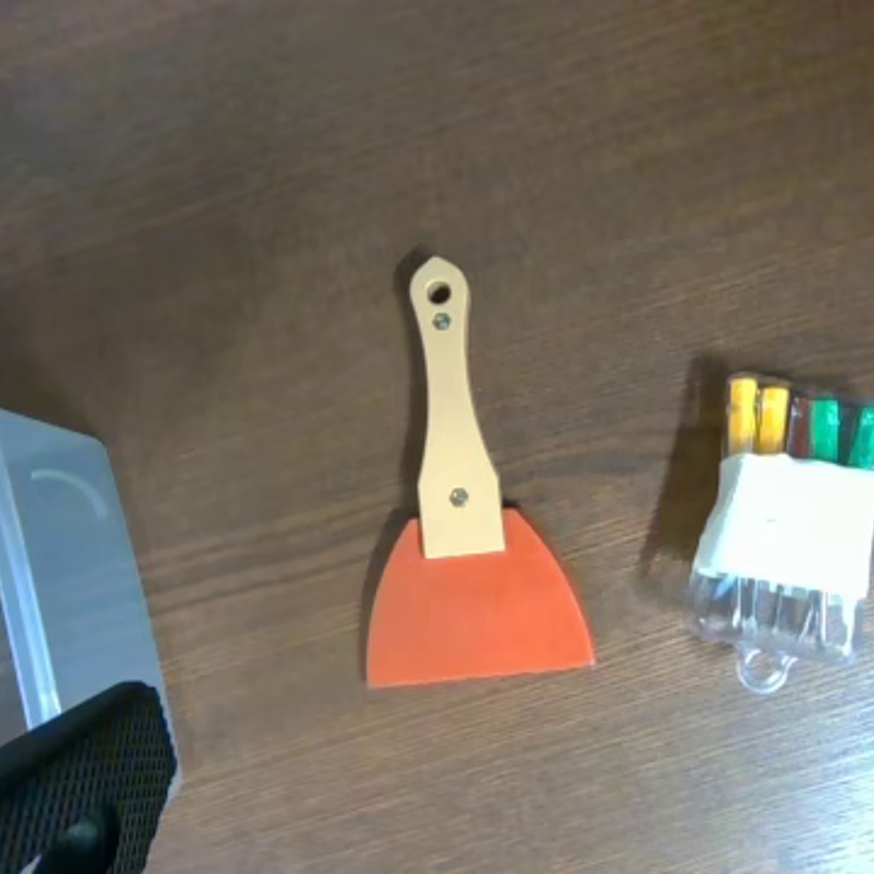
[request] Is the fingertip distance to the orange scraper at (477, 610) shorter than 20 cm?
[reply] nope
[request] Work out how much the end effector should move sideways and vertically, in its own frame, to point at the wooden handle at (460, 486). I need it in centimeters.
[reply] 3.4 cm left, then 8.8 cm down
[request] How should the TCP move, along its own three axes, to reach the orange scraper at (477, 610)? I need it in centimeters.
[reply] 2.7 cm left, then 13.7 cm down, then 20.3 cm forward
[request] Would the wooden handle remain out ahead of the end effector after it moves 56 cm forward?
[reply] nope
